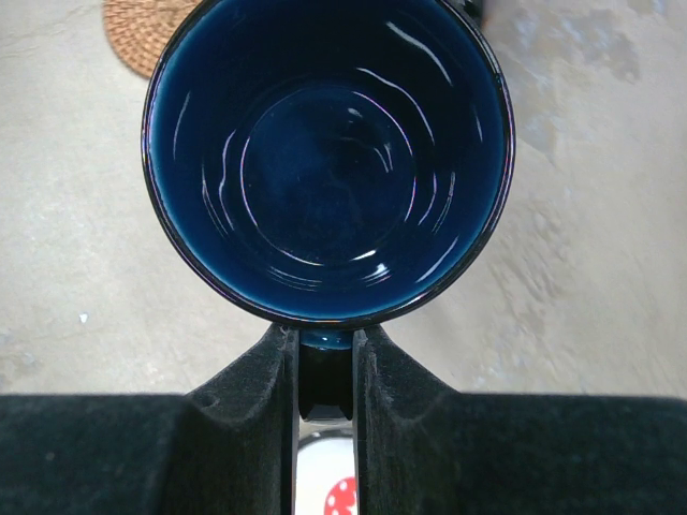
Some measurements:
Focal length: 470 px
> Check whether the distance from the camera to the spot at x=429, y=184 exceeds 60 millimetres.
yes
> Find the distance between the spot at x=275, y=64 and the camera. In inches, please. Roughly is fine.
5
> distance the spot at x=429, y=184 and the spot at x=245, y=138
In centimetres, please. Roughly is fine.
6
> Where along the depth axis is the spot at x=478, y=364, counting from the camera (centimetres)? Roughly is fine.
32
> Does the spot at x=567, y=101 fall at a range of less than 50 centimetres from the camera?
yes
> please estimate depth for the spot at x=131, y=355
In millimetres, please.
300
